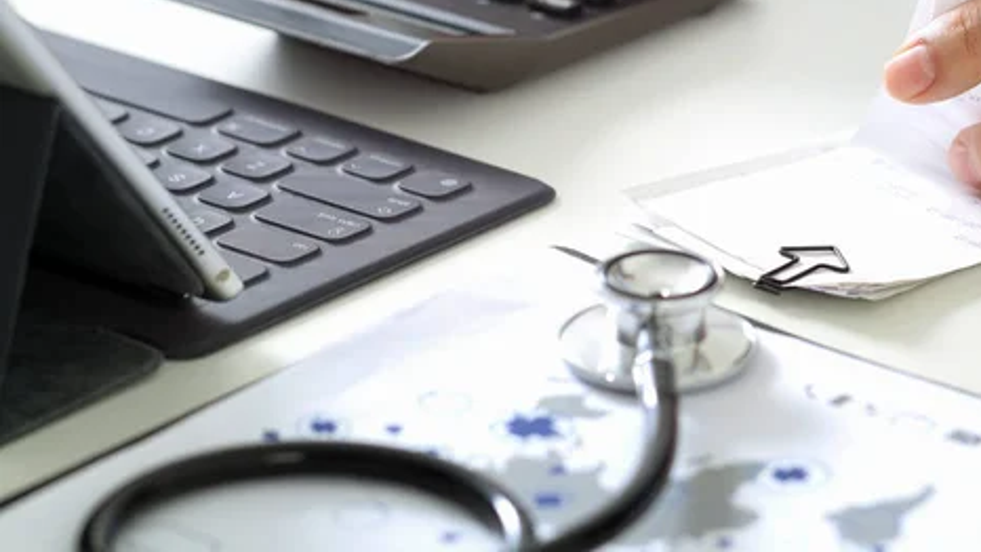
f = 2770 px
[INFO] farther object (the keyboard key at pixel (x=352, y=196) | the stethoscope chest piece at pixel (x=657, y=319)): keyboard key
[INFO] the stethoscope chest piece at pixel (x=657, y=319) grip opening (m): 0.041
